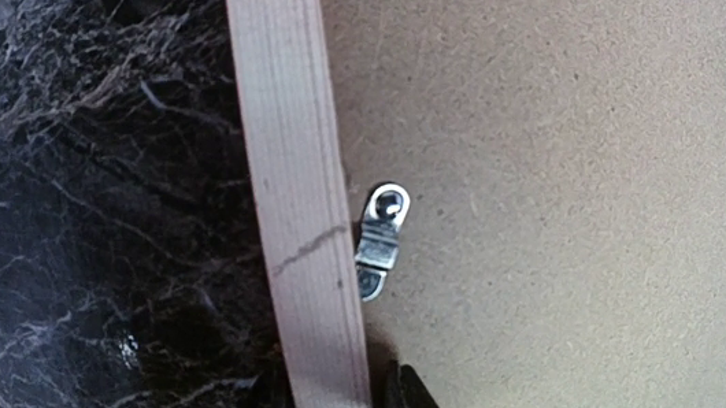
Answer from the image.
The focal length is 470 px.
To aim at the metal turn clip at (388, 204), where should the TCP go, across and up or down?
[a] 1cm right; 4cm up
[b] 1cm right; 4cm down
a
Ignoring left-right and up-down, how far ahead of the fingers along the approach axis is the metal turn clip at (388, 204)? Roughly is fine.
2cm
